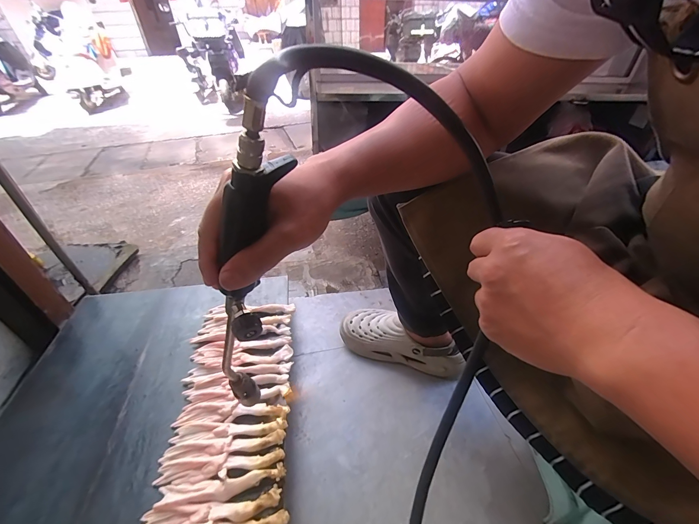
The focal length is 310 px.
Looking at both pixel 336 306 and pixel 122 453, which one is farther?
pixel 336 306

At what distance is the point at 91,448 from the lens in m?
0.51

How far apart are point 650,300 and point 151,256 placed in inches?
50.24

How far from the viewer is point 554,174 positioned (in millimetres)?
351

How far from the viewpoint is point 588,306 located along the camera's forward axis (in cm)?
17.4

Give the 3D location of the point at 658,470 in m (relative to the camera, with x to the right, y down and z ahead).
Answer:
(0.238, 0.161, 0.242)

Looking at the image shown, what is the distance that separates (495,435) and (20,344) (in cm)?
100.1

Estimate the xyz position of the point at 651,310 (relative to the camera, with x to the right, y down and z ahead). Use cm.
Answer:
(15.2, 2.4, 15.7)

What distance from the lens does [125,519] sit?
0.43 m

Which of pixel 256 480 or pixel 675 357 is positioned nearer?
pixel 675 357

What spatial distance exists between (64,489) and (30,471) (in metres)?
0.07

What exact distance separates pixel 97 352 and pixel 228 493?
0.44 m

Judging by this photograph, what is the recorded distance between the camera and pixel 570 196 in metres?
0.34

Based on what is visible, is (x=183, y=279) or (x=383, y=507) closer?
(x=383, y=507)

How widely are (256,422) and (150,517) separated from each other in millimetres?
170

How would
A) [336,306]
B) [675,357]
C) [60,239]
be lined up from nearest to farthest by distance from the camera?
1. [675,357]
2. [336,306]
3. [60,239]

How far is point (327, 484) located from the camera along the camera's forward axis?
20.20 inches

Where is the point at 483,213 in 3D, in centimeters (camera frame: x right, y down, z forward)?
(15.1, -5.5, 35.2)

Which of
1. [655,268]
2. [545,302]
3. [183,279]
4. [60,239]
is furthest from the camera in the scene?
[60,239]

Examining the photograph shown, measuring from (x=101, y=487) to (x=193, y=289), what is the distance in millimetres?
419

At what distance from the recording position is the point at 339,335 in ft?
2.46

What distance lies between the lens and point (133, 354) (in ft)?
2.13

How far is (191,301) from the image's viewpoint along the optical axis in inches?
29.68
